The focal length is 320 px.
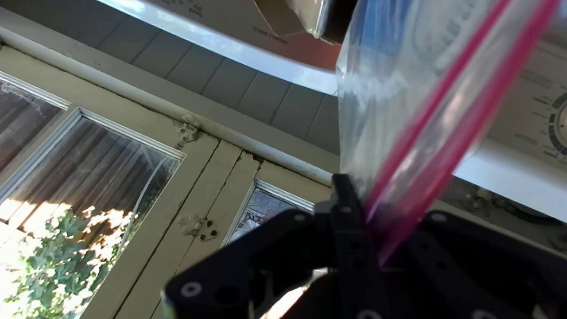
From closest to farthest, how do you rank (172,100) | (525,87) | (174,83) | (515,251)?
(515,251)
(525,87)
(172,100)
(174,83)

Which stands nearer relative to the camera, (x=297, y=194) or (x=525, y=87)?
(x=525, y=87)

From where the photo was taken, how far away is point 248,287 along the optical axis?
0.301 feet

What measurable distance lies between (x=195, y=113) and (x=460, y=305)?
60.9cm

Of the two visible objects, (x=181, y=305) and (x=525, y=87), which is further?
(x=525, y=87)

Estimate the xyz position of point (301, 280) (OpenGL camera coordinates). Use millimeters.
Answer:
(6, -45, -121)

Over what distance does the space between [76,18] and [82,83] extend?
0.18m

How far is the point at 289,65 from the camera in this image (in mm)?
445

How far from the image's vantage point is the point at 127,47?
726 mm

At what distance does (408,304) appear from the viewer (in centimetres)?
8.3

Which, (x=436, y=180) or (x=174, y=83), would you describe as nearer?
(x=436, y=180)

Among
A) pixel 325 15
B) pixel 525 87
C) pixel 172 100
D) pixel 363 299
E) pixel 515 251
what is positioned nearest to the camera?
pixel 363 299

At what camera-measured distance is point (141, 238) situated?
55.2 cm

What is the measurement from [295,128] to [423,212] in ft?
2.02

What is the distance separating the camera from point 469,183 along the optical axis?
686 mm

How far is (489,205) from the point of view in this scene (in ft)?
2.17

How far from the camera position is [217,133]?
25.63 inches

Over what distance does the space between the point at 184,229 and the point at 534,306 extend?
54.5 cm

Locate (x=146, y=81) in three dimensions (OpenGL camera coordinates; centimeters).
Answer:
(-27.4, 15.7, -64.1)

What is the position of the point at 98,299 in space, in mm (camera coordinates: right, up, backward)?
(-288, -213, -500)

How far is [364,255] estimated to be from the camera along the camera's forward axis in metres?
0.09

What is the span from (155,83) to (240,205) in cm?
29.4

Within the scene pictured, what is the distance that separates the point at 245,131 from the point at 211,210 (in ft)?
0.53
